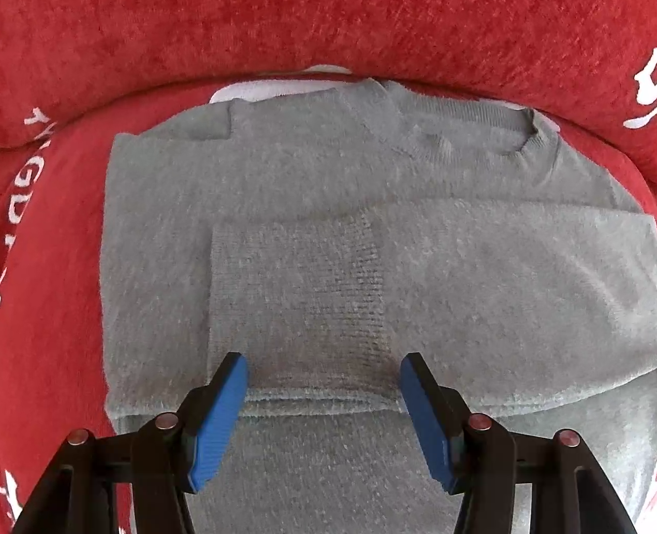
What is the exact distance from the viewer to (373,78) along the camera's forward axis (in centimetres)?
20.4

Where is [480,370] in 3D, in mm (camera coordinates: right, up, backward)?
(68, -45, -126)

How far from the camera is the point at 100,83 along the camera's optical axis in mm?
173

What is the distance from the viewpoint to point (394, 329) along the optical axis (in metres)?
0.133

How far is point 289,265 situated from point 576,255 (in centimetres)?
17.4

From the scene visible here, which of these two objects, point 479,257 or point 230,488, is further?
point 479,257

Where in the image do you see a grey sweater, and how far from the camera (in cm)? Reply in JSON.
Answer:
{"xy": [501, 296], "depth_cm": 14.1}

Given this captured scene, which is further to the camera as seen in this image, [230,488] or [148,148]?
[148,148]

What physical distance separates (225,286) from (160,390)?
0.181ft

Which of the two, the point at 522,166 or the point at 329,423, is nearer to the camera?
the point at 329,423

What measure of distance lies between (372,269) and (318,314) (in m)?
0.032

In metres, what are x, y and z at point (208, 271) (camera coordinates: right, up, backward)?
(-0.055, -0.002, -0.141)

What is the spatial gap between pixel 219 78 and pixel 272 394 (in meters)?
0.218

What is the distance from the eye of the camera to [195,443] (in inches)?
2.63

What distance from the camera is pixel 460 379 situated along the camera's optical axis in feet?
0.409

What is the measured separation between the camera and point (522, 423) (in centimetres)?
12.7

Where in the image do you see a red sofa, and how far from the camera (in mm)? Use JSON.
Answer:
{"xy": [321, 16], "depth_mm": 145}

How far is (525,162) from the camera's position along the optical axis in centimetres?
19.5

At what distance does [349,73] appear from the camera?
0.200m
